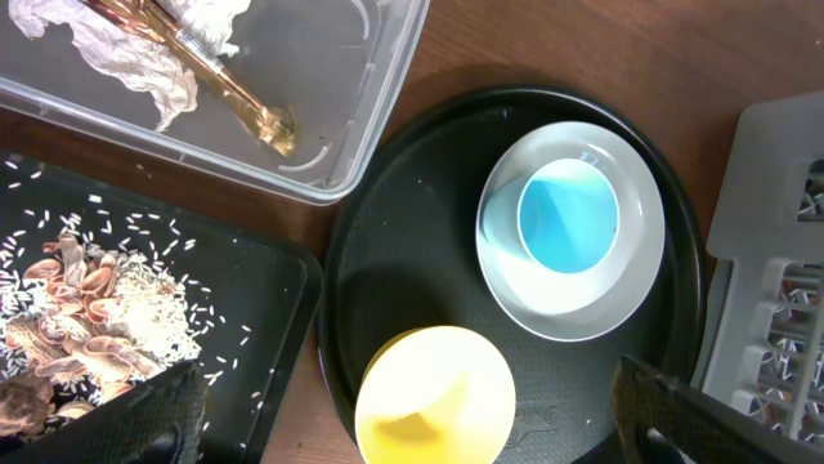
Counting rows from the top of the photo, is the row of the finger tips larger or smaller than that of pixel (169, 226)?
The row number is larger for the finger tips.
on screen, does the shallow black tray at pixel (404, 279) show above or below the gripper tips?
In the picture, the shallow black tray at pixel (404, 279) is above the gripper tips.
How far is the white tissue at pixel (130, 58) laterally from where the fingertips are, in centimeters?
It's 18.5 cm to the left.
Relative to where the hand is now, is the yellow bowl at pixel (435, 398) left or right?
Right, no doubt.
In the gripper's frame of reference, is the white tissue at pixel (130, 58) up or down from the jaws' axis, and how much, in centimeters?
For the arm to point straight at the white tissue at pixel (130, 58), its up/down shift in the end effector's frame is 5.5 cm up.
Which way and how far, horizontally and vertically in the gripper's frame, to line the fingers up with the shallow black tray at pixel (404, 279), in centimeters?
Shift 0.7 cm to the left and 11.1 cm down.
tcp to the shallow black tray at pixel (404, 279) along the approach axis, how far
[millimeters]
Looks like 218 mm.
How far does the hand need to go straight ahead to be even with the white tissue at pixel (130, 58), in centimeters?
22.3 cm ahead.
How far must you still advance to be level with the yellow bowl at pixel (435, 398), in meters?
Estimated 0.177 m.
